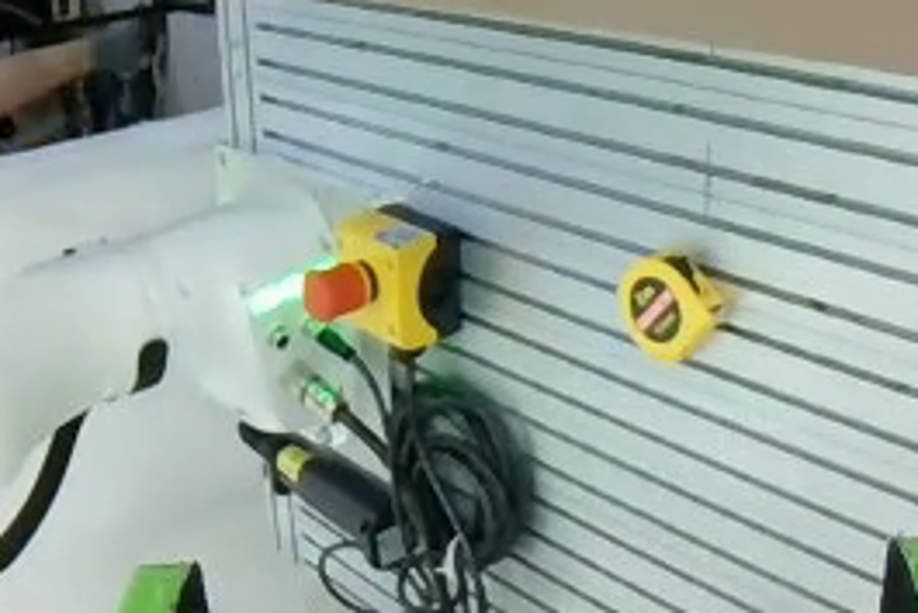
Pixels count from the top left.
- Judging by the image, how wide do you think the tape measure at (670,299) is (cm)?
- About 6.1 centimeters.
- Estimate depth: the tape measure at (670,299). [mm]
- About 706 millimeters.
